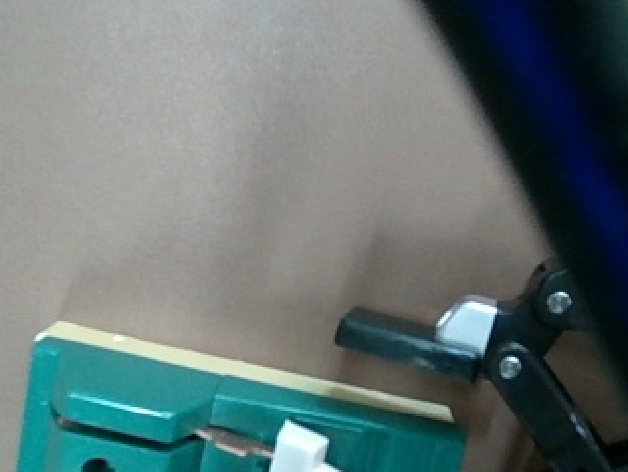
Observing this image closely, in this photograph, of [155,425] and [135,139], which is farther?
[135,139]

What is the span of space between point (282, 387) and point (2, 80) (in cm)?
11.3

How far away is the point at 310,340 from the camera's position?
8.61 inches

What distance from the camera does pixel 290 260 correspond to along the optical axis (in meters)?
0.22

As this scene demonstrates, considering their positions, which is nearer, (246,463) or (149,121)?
(246,463)

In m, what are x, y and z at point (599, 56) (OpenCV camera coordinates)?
(0.064, -0.040, 0.179)

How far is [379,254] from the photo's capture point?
21.5 centimetres

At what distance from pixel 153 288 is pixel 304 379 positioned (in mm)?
50

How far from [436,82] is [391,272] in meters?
0.05

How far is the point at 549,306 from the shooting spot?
0.573 feet

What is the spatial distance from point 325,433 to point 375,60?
0.10 m

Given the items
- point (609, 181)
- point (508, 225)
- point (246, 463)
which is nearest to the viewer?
point (609, 181)

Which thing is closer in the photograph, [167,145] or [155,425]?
[155,425]

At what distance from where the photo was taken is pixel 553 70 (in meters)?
0.17

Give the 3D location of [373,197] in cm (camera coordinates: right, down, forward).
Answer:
(1.6, -1.0, 21.3)

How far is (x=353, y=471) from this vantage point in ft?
0.63

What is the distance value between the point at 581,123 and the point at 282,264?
0.286 feet

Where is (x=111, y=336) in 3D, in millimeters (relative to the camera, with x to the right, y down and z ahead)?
(-58, 29, 218)

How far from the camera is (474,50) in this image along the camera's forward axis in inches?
7.24

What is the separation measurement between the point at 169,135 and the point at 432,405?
105mm

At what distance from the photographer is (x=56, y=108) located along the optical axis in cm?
21.4

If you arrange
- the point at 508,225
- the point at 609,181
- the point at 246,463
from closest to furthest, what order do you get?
the point at 609,181
the point at 246,463
the point at 508,225

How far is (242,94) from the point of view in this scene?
0.694 feet
